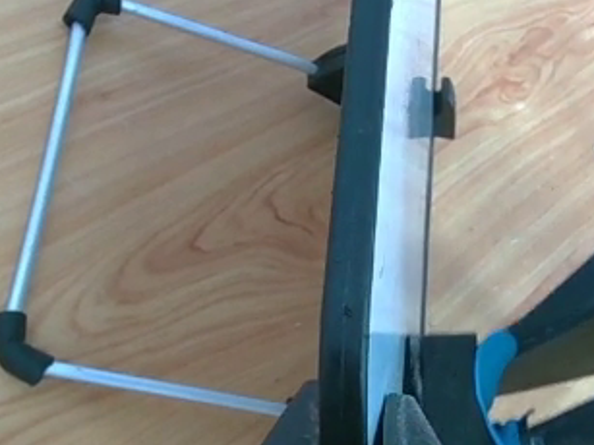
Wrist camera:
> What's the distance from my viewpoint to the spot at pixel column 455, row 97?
39.2cm
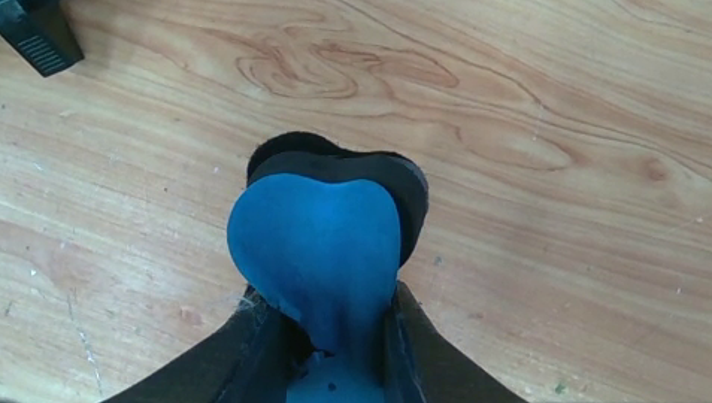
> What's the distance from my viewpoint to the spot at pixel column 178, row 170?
24.5cm
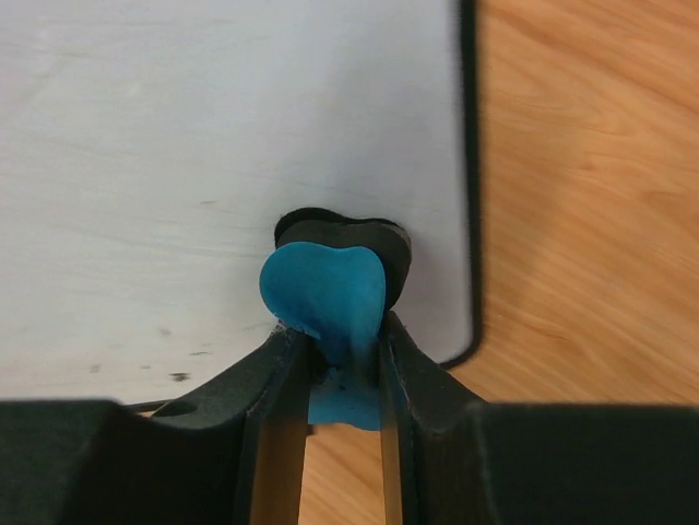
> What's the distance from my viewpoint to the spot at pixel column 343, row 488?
20.6cm
